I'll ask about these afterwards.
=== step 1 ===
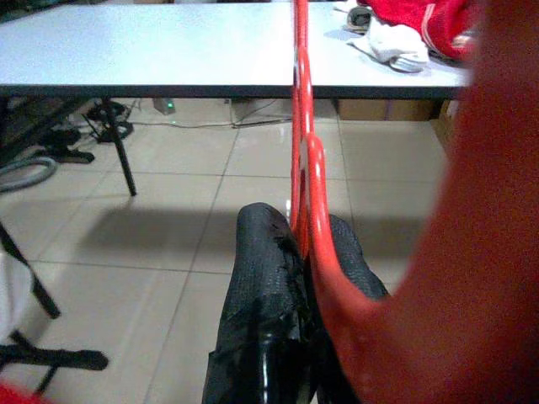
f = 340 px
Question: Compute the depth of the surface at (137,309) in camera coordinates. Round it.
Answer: 38 in

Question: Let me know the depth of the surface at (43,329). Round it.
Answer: 37 in

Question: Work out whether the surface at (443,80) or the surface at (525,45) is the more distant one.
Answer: the surface at (443,80)

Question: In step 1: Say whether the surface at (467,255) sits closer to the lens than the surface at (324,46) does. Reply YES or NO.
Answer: YES

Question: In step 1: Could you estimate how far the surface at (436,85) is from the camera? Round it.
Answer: 16 in

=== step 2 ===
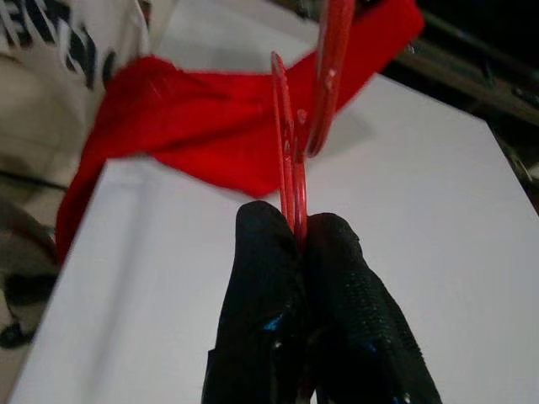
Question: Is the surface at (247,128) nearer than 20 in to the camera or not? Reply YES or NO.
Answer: YES

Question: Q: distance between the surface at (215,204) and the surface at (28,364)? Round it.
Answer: 7 in

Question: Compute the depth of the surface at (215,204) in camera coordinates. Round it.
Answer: 13 in

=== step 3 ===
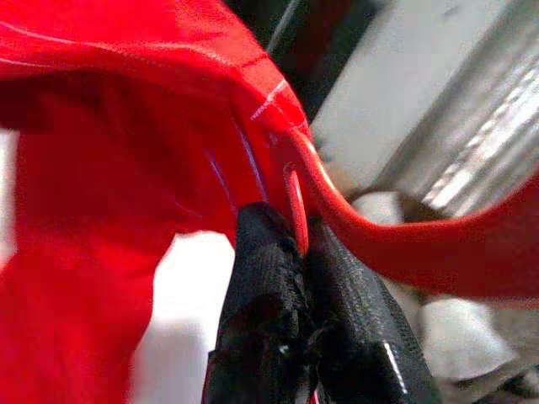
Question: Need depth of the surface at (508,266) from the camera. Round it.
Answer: 2 in

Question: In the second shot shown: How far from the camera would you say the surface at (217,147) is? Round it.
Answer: 14 in

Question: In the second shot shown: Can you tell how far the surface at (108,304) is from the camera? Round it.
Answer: 10 in

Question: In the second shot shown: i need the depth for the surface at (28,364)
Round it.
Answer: 8 in

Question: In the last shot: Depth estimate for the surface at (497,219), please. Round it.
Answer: 2 in

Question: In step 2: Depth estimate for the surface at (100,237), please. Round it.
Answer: 11 in

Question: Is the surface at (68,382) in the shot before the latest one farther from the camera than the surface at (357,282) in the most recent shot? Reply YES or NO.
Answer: YES

